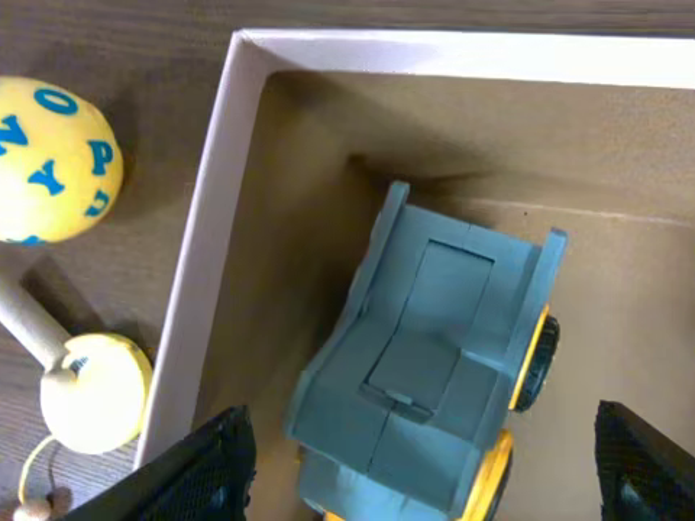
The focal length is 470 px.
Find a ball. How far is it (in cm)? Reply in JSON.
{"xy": [36, 171], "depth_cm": 17.4}
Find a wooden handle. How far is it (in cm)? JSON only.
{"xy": [15, 308], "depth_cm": 20.7}
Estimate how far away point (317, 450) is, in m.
0.105
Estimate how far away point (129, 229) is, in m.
0.220
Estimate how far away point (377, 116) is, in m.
0.124
